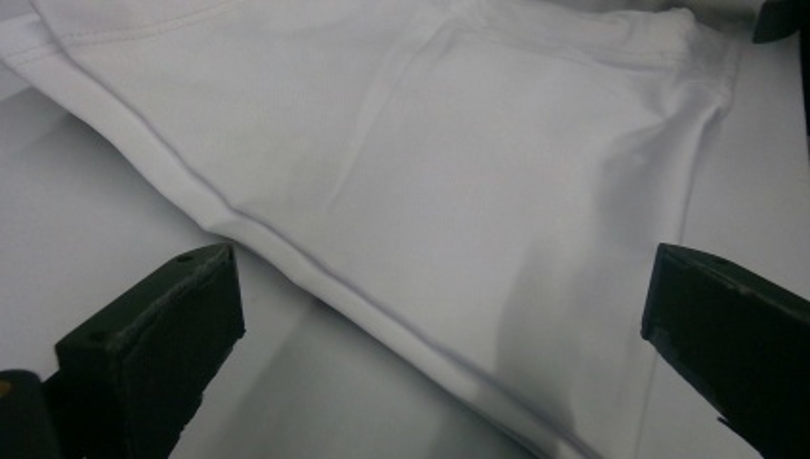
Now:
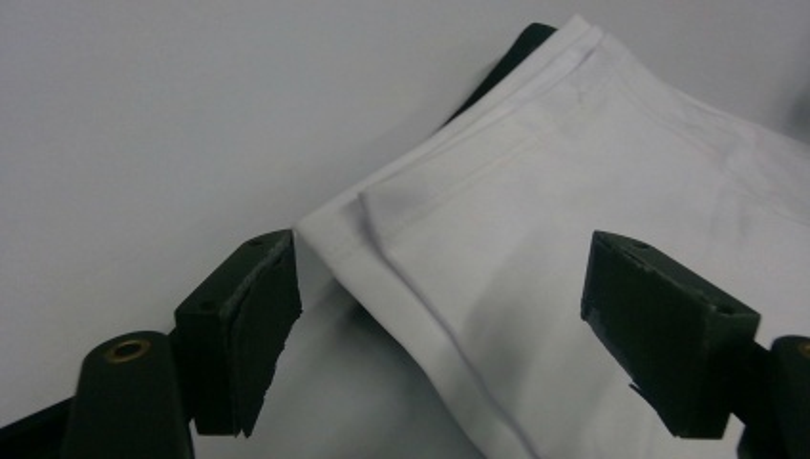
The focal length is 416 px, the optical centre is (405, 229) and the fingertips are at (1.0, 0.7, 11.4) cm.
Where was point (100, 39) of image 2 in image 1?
out of view
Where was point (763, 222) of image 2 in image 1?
[469, 45]
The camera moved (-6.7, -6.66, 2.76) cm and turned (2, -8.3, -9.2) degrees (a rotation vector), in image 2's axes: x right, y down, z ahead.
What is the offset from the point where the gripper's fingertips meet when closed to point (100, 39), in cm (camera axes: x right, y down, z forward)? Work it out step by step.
Match in image 1: out of view, so can't triangulate
Depth by eye ≈ 19.1 cm
Right of the camera ≈ -14.2 cm
Down from the camera ≈ -8.9 cm
Offset = (right, down, depth) − fingertips = (-14.2, -8.9, 19.1) − (1.0, 0.7, 11.4) = (-15.2, -9.6, 7.7) cm
Is that point where the fingertips would close? no
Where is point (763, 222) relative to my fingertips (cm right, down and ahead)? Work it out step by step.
Match in image 1: (469, 45)
Lens distortion: small
Corrected for the turn = (469, 45) rotated by (-2, 8.3, 9.2) degrees = (560, 73)
Disparity in x = 560 − 763 = -203 px
Pixels from centre = 560 − 405 = 155 px
Depth = (focal length × move right − pixels from centre × move ahead) ÷ disparity = (416 × (-6.7) − 155 × 2.76) ÷ (-203) = (-2787.2 − 427.8) ÷ (-203) = -3215 ÷ (-203) = 15.8 cm
Right of the camera = (x − centre x) × depth ÷ focal length = (763 − 405) × 15.8 ÷ 416 = 13.6 cm
Down from the camera = (y − centre y) × depth ÷ focal length = (222 − 229) × 15.8 ÷ 416 = -0.3 cm
Offset = (right, down, depth) − fingertips = (13.6, -0.3, 15.8) − (1.0, 0.7, 11.4) = (12.6, -1.0, 4.4) cm
Is that point where the fingertips would close? no
